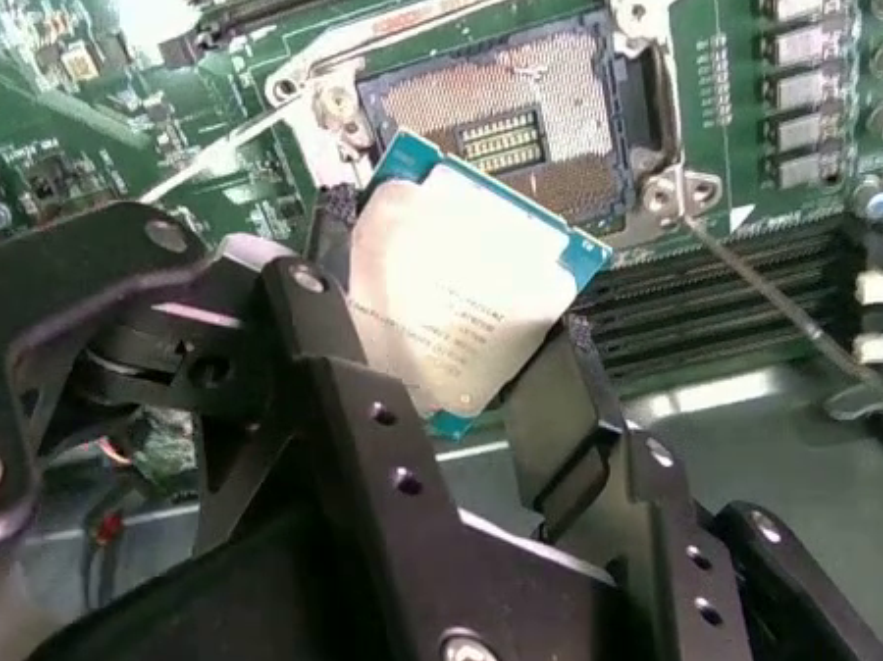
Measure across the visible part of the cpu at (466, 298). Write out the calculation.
Real size ≈ 4.4 cm
Opposite edges: (351, 229), (540, 342)
Size in the image = √((540 - 351)² + (342 - 229)²) = 220 px
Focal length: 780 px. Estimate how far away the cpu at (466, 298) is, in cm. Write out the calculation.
Depth = focal length · real size / size in the image = 780 · 4.4 / 220 = 15.6 cm
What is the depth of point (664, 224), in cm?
20.3
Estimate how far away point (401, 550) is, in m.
0.072
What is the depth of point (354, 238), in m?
0.144
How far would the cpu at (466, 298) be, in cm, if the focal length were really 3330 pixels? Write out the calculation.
Depth = focal length · real size / size in the image = 3330 · 4.4 / 220 = 66.6 cm
